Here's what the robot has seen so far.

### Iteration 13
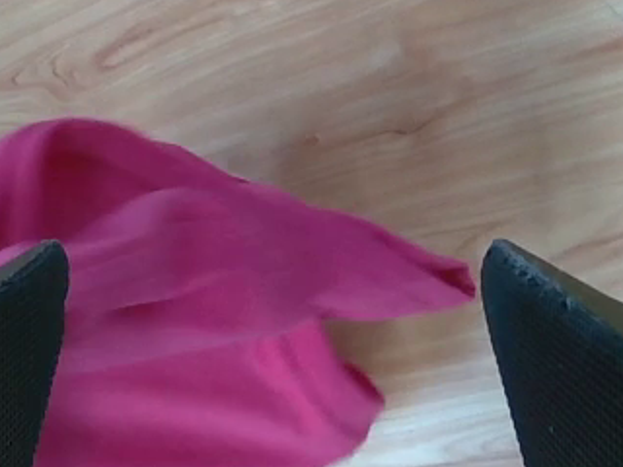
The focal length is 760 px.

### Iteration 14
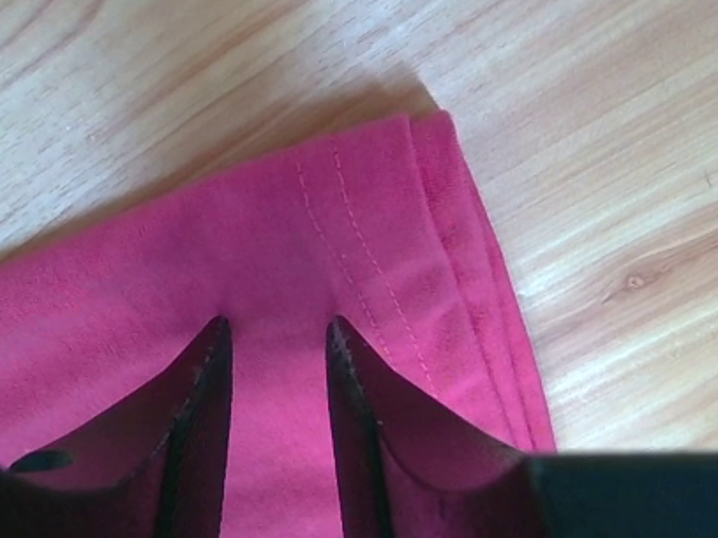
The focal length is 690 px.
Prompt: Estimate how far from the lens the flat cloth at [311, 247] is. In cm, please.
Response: That's 13.8 centimeters.

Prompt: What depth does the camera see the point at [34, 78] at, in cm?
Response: The depth is 11.5 centimeters.

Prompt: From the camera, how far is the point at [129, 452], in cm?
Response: Close to 7.7 centimeters.

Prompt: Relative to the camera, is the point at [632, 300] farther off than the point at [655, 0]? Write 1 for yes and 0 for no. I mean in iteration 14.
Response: 1

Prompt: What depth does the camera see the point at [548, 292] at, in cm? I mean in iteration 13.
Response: Somewhere near 11.8 centimeters.

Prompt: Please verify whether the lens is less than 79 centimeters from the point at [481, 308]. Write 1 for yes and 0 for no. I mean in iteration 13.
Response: 1

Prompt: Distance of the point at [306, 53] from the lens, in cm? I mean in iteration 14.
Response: 12.3 centimeters or so.

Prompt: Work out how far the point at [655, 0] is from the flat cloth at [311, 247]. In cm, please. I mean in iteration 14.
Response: Around 8.0 centimeters.

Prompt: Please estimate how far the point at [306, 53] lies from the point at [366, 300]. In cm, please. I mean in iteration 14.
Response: Looks like 5.3 centimeters.

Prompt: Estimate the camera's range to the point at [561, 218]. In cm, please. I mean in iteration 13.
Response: Approximately 38.7 centimeters.

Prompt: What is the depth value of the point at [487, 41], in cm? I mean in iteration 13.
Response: 39.4 centimeters or so.

